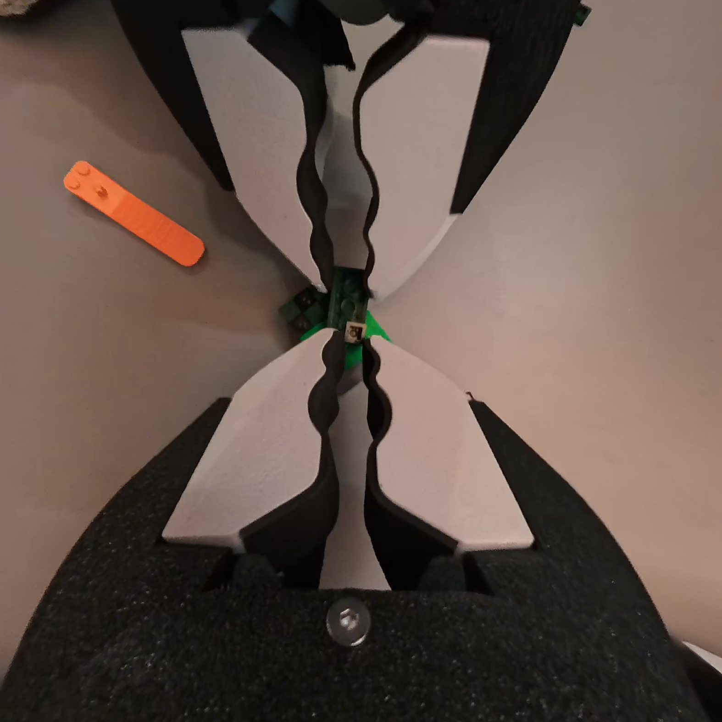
Between the spot at pixel (116, 324) and the spot at pixel (444, 489), the object deeper in the scene is the spot at pixel (116, 324).
In camera coordinates, the orange brick separator seen at (133, 213) has a depth of 17.7 cm.
Seen from the camera, the spot at pixel (138, 497) lies at a depth of 6.8 cm.
Between the spot at pixel (247, 457) and the spot at pixel (356, 189), the one that comes first in depth is the spot at pixel (247, 457).
The direct distance between the spot at pixel (138, 497) and the orange brick separator seen at (133, 213) works out to 16.1 cm.
A straight line from the spot at pixel (356, 189) to the spot at pixel (116, 324) would be 13.6 cm long.
The spot at pixel (117, 137) lies at roughly 18.7 cm from the camera.
The camera sees the spot at pixel (97, 277) at a depth of 18.0 cm.
